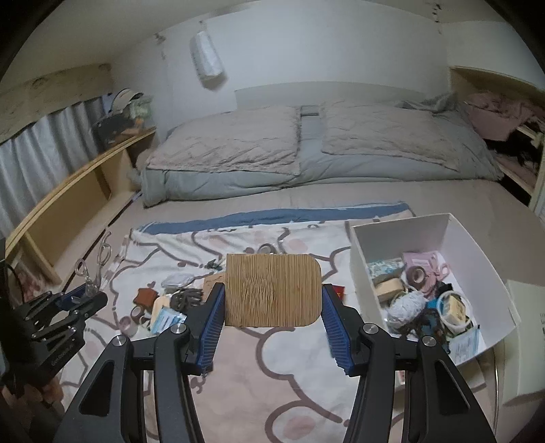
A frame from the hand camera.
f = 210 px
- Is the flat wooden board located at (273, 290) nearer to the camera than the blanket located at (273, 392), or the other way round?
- The flat wooden board, I think.
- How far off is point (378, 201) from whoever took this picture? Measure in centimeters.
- 65.4 centimeters, roughly.
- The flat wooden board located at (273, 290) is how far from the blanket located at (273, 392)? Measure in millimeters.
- roughly 270 millimeters
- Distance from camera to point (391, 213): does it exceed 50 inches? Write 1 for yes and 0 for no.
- 0
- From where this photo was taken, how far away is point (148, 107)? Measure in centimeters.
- Maybe 93.4 centimeters.
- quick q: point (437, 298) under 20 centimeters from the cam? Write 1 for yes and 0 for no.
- 0
